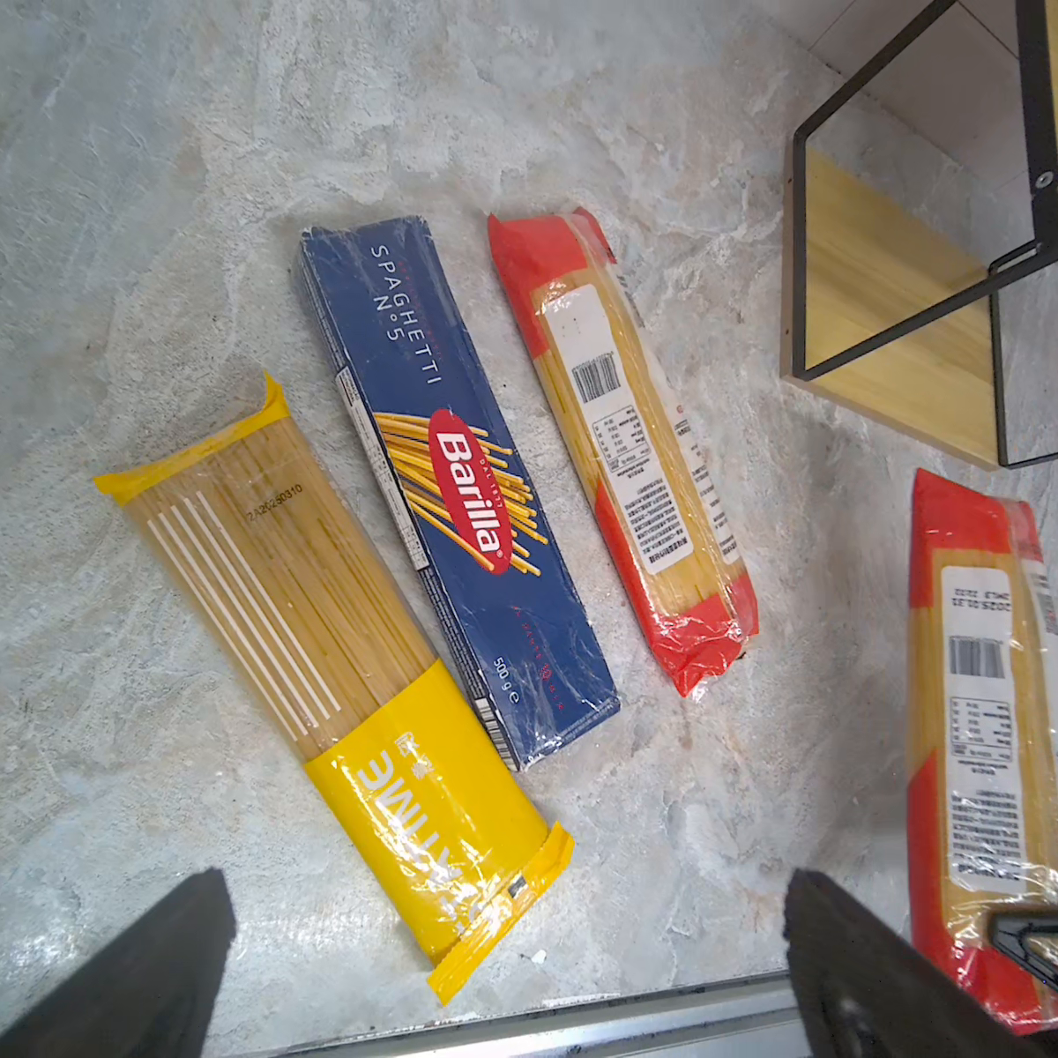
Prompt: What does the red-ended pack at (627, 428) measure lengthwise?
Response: 287 millimeters

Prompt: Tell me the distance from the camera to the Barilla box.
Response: 300 millimeters

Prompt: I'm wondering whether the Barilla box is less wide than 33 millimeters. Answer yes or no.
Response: No

